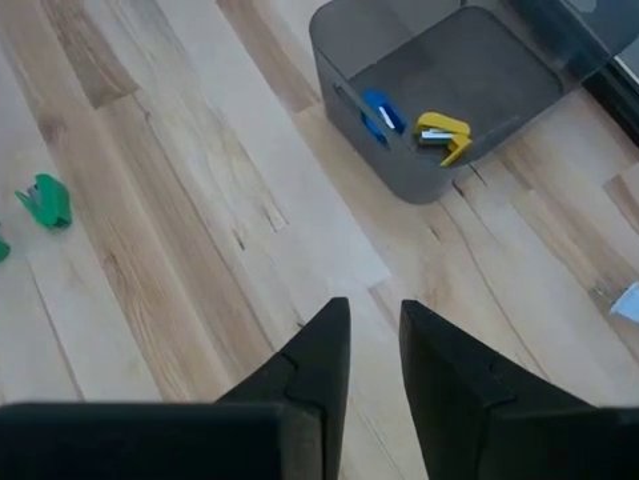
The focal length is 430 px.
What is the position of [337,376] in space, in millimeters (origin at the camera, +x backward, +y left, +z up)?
(-71, -3, -23)

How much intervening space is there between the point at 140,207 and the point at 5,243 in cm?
9.5

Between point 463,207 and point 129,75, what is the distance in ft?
0.952

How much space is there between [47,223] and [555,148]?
15.19 inches

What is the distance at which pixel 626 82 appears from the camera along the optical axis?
0.334 meters

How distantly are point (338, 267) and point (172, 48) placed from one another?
0.769ft

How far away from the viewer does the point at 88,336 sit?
0.300 metres

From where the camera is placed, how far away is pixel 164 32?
14.73 inches

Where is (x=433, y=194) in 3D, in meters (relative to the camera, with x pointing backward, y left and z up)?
(-0.304, -0.081, 0.032)

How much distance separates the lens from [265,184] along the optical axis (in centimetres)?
33.1

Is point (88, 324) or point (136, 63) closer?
point (88, 324)

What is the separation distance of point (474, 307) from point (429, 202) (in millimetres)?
83

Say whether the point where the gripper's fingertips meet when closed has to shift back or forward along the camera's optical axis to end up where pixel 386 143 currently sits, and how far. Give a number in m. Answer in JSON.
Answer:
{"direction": "forward", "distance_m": 0.166}

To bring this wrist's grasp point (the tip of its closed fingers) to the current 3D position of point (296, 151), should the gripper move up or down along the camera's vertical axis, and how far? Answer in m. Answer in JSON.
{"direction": "up", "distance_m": 0.088}

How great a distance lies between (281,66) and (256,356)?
23.4 cm

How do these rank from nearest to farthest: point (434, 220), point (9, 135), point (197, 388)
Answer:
point (197, 388) < point (434, 220) < point (9, 135)

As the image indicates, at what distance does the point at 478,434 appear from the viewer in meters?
0.061

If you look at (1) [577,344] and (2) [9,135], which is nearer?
(1) [577,344]

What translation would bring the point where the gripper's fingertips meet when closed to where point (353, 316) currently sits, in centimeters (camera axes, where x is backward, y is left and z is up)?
(-19.3, -0.9, -3.4)

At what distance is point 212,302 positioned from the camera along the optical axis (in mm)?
306

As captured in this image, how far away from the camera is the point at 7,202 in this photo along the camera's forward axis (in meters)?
0.329

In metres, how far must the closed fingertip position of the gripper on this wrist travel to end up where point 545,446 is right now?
0.065

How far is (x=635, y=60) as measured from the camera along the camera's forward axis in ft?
1.183

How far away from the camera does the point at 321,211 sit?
32.5cm

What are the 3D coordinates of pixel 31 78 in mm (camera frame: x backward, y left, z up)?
(-361, 236, 132)

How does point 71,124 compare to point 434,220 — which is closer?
point 434,220

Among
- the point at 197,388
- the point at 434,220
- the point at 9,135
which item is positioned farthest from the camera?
the point at 9,135
